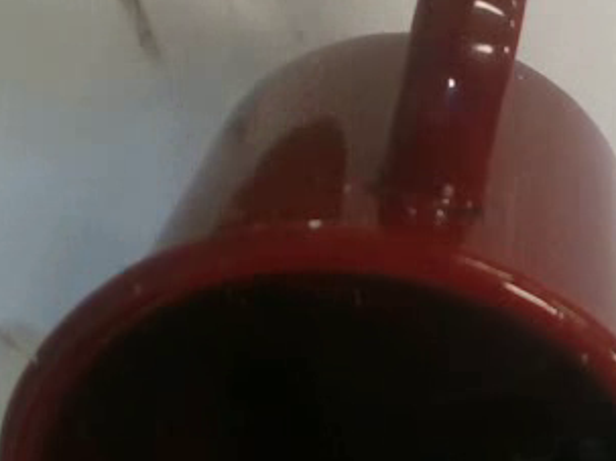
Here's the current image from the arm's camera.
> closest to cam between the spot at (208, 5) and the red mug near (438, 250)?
the red mug near (438, 250)
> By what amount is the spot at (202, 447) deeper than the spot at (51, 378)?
56 mm
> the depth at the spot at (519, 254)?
138 mm
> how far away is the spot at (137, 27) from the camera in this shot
297 mm
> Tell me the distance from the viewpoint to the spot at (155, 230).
304 mm
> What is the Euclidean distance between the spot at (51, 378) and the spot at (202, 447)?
61 mm
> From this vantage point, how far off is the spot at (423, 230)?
136 mm
